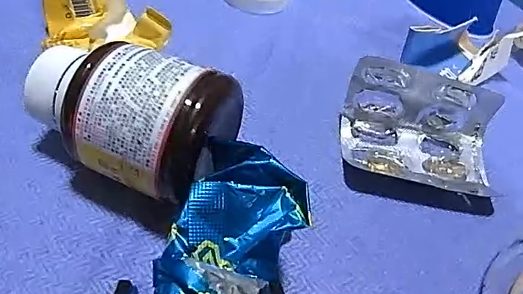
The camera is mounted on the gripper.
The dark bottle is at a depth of twelve centimetres.
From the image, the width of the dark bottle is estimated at four centimetres.
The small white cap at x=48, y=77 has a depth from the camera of thirteen centimetres.
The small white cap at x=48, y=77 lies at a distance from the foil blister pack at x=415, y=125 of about fifteen centimetres.
